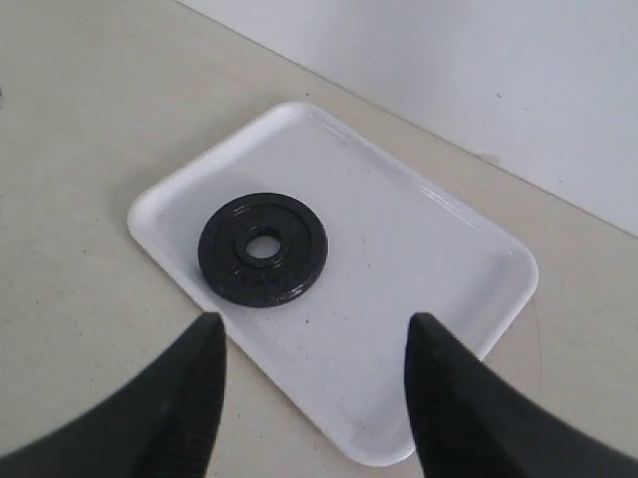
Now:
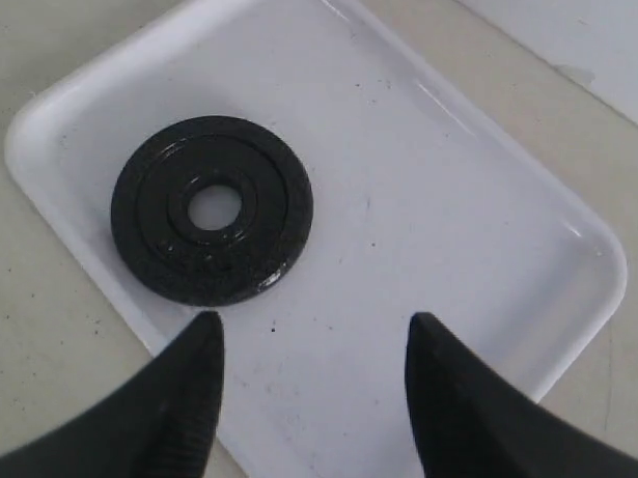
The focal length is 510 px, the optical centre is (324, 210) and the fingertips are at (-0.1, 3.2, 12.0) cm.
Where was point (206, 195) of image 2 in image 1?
[257, 240]
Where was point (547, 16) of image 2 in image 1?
[463, 123]
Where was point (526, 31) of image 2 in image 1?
[454, 135]
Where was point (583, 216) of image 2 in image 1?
[504, 239]
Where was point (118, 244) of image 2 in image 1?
[203, 270]
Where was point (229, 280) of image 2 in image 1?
[276, 289]
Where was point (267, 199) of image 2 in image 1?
[298, 239]
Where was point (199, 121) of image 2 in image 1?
[253, 196]
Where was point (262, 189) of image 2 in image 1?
[294, 234]
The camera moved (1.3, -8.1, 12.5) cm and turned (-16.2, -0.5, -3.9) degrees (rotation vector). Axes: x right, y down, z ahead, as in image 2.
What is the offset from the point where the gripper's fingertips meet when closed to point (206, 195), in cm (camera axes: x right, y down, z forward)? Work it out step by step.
Same point in image 1: (257, 240)
Lens distortion: small
Without the rotation = (257, 240) rotated by (16.2, 0.5, 3.9) degrees = (263, 89)
Shift in y = 89 − 195 = -106 px
Pixels from centre = 89 − 210 = -121 px
Depth = (focal length × move down − pixels from centre × move ahead) / shift = (510 × (-8.1) − (-121) × 12.5) / (-106) = (-4131 − (-1512.5)) / (-106) = -2618.5 / (-106) = 24.7 cm
Right of the camera = (x − centre x) × depth / focal length = (206 − 324) × 24.7 / 510 = -5.7 cm
Down from the camera = (y − centre y) × depth / focal length = (195 − 210) × 24.7 / 510 = -0.7 cm
Offset = (right, down, depth) − fingertips = (-5.7, -0.7, 24.7) − (-0.1, 3.2, 12.0) = (-5.6, -3.9, 12.7) cm
If I closed now, would that point be between the fingertips? no
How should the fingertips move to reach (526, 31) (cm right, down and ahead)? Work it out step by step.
Same point in image 1: (454, 135)
Lens distortion: small
Without the rotation = (454, 135) rotated by (16.2, 0.5, 3.9) degrees = (481, -13)
Shift in x = 481 − 526 = -45 px
Pixels from centre = 481 − 324 = 157 px
Depth = (focal length × move right − pixels from centre × move ahead) / shift = (510 × 1.3 − 157 × 12.5) / (-45) = (663 − 1962.5) / (-45) = -1299.5 / (-45) = 28.9 cm
Right of the camera ≈ 11.3 cm
Down from the camera ≈ -10.0 cm
Offset = (right, down, depth) − fingertips = (11.3, -10.0, 28.9) − (-0.1, 3.2, 12.0) = (11.4, -13.2, 16.9) cm
If I closed now, would that point be between the fingertips? no
